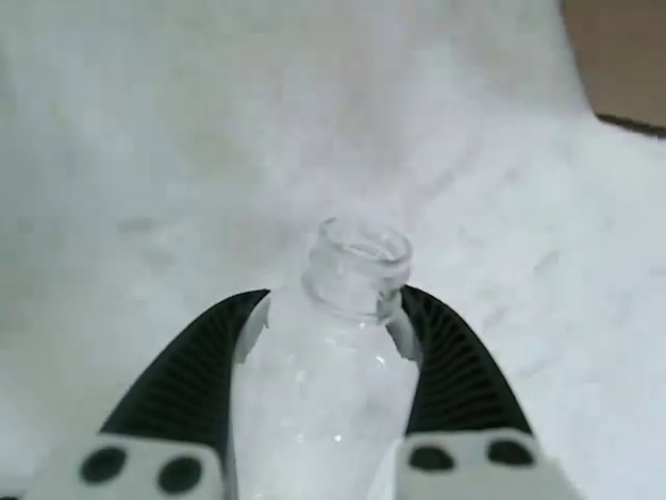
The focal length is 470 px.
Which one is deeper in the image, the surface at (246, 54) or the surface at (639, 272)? the surface at (639, 272)
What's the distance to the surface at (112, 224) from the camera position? 0.151 m
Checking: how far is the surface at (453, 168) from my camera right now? 0.149 m
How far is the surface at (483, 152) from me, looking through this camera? 0.147 m
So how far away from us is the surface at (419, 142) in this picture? 0.146 m
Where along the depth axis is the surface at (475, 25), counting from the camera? 0.135 m
